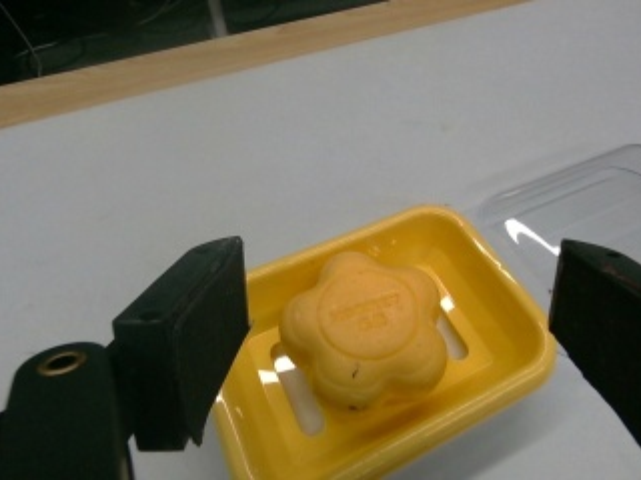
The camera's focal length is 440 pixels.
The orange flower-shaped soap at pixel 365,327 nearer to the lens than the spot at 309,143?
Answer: yes
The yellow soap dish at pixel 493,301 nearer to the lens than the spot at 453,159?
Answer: yes
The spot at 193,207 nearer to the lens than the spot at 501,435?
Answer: no
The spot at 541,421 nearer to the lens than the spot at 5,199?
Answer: yes
